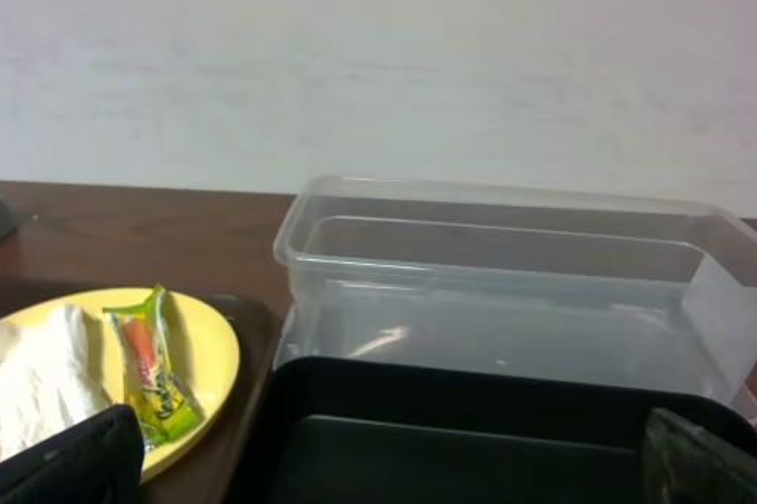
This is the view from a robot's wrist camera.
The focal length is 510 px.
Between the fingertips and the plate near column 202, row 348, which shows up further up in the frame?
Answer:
In the frame, the plate near column 202, row 348 appears further up.
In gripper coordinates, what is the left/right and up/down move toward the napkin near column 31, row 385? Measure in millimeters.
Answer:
The alignment correction needed for the napkin near column 31, row 385 in the gripper frame is 215 mm left and 120 mm down.
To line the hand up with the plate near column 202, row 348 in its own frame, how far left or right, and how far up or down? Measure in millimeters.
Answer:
In the tool frame, pointing the fingers straight at the plate near column 202, row 348 calls for a shift of 128 mm left and 126 mm down.
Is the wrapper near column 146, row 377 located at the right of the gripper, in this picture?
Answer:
No.
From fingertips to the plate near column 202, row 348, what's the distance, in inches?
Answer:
11.3 in in a straight line.
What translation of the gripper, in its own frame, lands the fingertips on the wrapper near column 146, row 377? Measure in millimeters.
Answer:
Move 154 mm left, 128 mm down and 192 mm forward.
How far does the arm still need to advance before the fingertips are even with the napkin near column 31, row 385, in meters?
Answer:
Something like 0.173 m.
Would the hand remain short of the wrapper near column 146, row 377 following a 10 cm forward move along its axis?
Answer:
Yes.
